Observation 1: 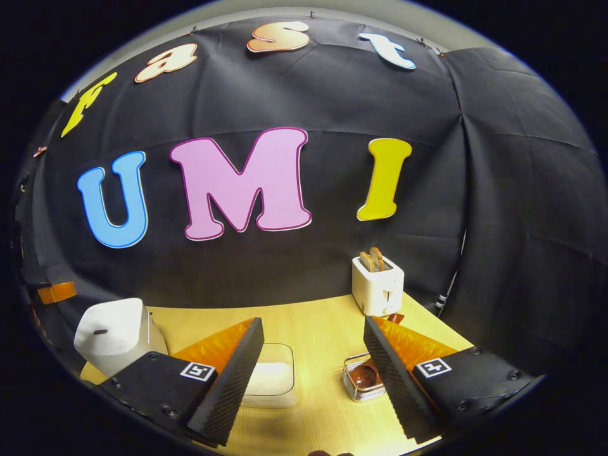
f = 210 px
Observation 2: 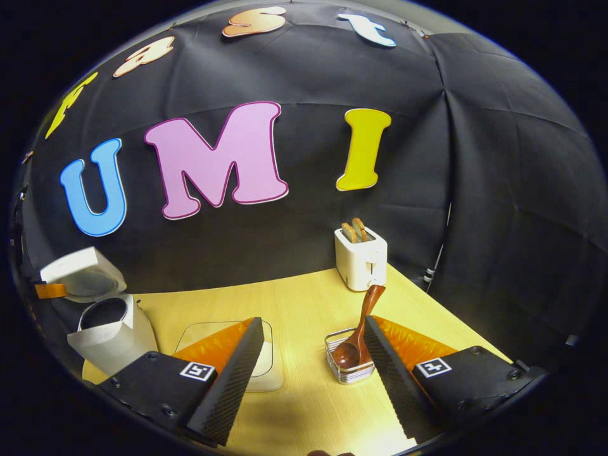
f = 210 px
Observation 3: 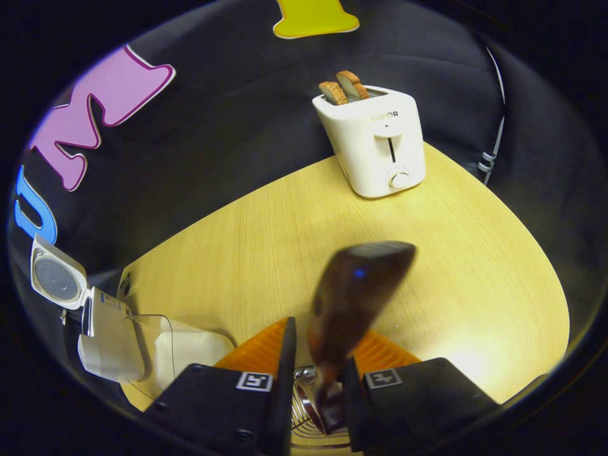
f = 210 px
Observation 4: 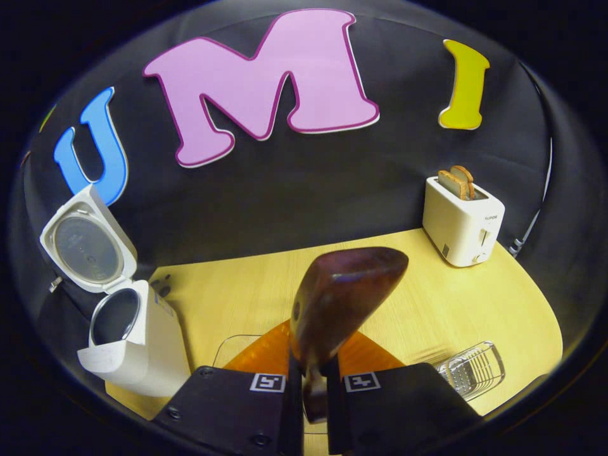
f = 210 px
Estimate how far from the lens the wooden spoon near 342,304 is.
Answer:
The camera is 5.9 cm from the wooden spoon near 342,304.
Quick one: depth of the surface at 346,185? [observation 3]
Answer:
Around 35.9 cm.
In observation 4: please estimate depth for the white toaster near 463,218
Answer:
I'd say 31.0 cm.
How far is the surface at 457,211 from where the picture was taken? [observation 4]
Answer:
32.4 cm from the camera.
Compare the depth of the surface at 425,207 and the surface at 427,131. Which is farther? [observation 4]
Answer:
The surface at 425,207 is the farther one.
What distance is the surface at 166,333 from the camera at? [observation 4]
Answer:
Around 26.2 cm.
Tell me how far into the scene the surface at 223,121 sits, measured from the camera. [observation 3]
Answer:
Depth: 29.6 cm.
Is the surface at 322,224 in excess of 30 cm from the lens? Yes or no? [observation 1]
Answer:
yes
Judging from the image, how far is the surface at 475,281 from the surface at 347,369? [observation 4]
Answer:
Straight line: 42.6 cm.
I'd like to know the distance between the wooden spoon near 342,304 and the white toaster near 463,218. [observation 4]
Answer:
It's about 39.2 cm.
